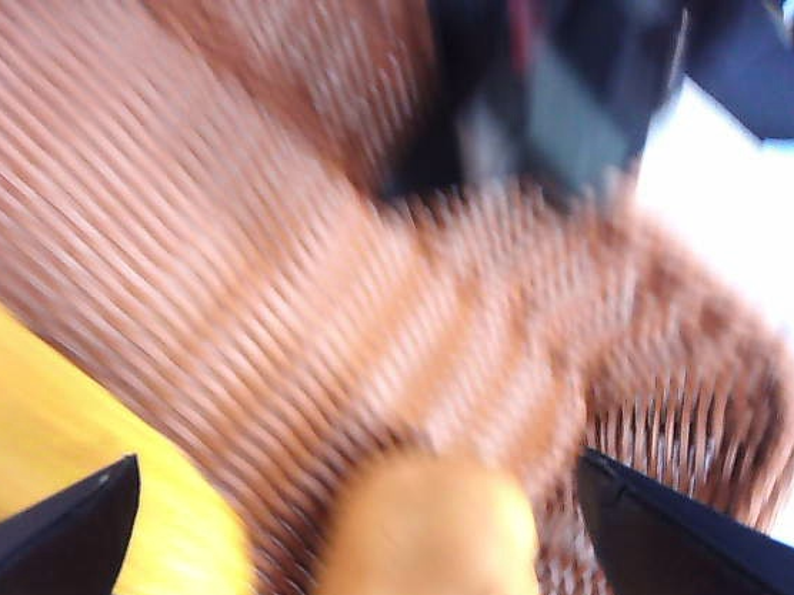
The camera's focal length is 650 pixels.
Is the arm lined up on the potato at (420, 584), give or take 2 centimetres?
Options: No | Yes
No
Is the gripper going to be short of the potato at (420, 584) even after moving 1.3 centimetres in the direction it points?
Options: No | Yes
Yes
Gripper aimed at the corn at (20, 458), within 4 centimetres?
Options: Yes | No
No
